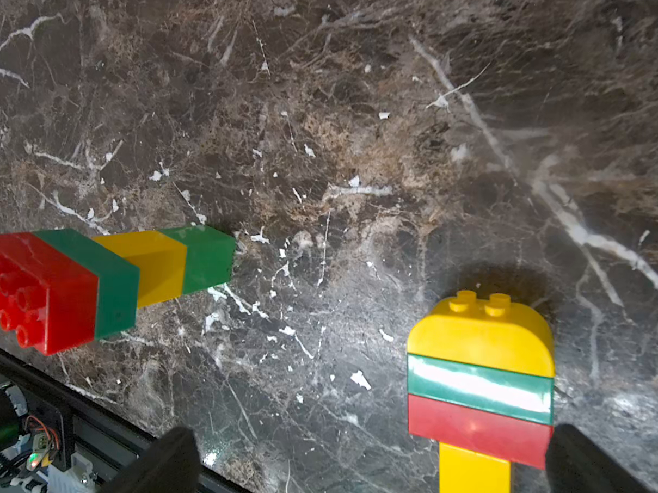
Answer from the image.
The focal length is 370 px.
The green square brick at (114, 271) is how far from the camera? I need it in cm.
about 17.8 centimeters

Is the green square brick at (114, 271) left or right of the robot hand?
left

